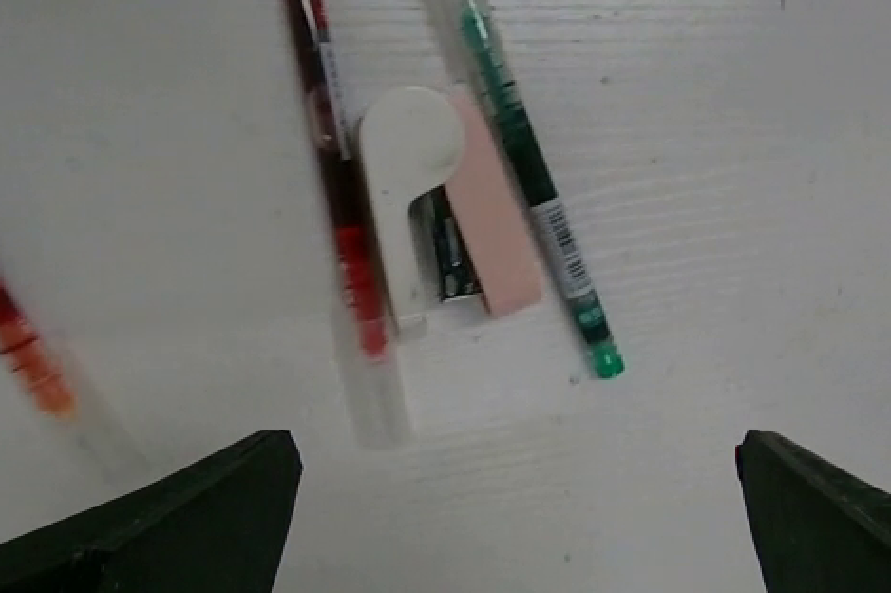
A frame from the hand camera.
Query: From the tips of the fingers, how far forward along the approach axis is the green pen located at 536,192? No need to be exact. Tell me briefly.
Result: Approximately 89 mm.
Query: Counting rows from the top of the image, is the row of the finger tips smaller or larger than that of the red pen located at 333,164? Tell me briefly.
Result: The row number is larger for the finger tips.
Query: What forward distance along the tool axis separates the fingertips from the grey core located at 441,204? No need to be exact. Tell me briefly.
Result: 73 mm or so.
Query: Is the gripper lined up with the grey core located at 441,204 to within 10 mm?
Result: Nope
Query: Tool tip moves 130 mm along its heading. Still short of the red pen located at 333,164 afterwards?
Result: Nope
